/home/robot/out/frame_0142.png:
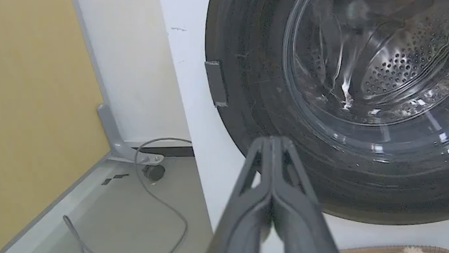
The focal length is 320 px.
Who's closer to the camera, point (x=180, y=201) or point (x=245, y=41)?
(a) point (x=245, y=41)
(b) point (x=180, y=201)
(a) point (x=245, y=41)
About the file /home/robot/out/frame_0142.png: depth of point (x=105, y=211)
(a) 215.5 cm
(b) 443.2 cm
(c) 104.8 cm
(c) 104.8 cm
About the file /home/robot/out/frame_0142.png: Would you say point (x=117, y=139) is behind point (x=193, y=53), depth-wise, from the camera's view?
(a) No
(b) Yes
(b) Yes
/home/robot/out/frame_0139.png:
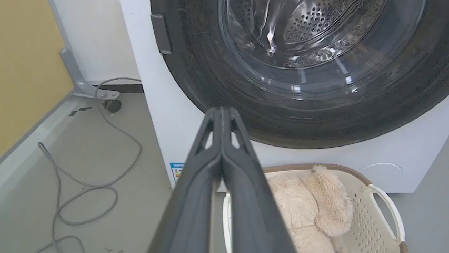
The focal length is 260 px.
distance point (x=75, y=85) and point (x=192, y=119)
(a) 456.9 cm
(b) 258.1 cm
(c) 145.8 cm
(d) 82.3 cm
(d) 82.3 cm
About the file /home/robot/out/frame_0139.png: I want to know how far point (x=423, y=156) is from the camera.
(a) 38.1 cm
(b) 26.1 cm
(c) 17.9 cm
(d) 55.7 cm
(d) 55.7 cm
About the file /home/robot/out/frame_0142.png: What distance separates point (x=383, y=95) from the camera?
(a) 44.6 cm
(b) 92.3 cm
(a) 44.6 cm
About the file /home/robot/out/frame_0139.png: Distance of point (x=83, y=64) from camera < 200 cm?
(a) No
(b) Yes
(b) Yes
